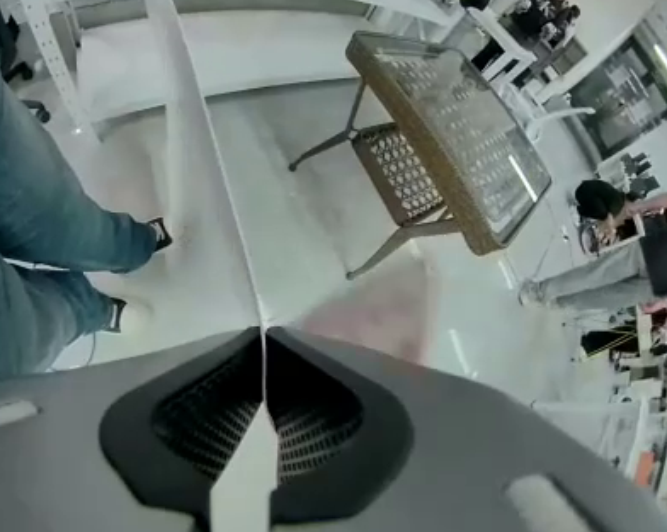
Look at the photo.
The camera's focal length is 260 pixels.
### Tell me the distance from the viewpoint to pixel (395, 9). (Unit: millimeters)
806 mm

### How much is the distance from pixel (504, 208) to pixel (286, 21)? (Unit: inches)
57.1 in

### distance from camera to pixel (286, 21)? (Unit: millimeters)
1017 mm

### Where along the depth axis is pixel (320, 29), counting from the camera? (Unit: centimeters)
112.0 cm

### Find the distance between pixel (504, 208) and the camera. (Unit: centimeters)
54.8 cm

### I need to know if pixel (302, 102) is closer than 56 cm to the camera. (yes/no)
no

